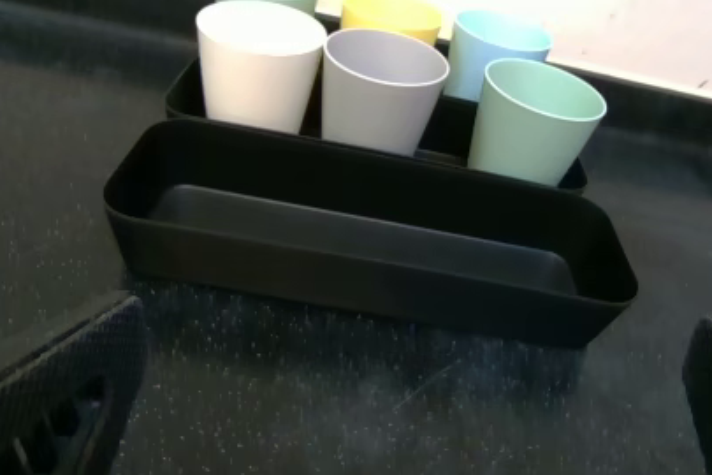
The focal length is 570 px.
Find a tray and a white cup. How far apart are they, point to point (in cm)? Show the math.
Tray: at (252, 211), depth ≈ 32.9 cm
White cup: at (245, 90), depth ≈ 32.3 cm
Difference across the image ≈ 6.9 cm
Depth difference = 32.9 − 32.3 = 0.6 cm
Distance = √(difference across the image² + depth difference²) = √(6.9² + 0.6²) = 6.9 cm
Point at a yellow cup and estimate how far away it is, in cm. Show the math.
Position in the image: (396, 9)
Edges: (343, 6), (440, 23)
Size in the image = √((440 − 343)² + (23 − 6)²) = 98 px
True size ≈ 7.0 cm
Distance = focal length × true size ÷ size in the image = 570 × 7.0 ÷ 98 = 40.7 cm
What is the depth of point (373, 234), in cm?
33.5
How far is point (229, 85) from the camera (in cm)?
32.4
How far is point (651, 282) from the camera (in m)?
0.354
